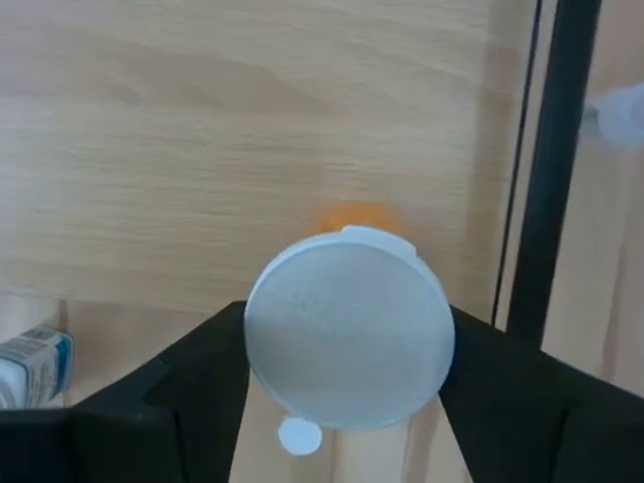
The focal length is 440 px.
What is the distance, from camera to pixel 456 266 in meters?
0.159

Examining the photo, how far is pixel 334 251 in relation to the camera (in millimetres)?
89

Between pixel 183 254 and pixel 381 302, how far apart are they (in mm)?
95

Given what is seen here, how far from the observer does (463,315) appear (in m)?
0.097

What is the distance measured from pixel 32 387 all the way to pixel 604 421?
1.065ft

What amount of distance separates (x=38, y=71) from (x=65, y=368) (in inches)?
9.60

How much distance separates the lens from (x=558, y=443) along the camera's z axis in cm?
6.2

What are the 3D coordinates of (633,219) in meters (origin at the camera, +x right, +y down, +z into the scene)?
(0.207, -0.015, 0.297)

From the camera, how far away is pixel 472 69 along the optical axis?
14.9cm

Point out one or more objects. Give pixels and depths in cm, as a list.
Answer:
- white cap [348,329]: 9.2 cm

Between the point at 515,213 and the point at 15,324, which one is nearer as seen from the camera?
the point at 515,213

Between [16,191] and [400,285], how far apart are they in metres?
0.150

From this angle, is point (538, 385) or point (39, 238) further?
point (39, 238)

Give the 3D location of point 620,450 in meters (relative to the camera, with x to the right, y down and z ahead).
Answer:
(0.035, 0.024, 0.052)

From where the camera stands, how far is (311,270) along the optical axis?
90 mm

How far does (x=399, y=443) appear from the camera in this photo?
0.326 m

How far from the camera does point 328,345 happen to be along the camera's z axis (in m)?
0.092
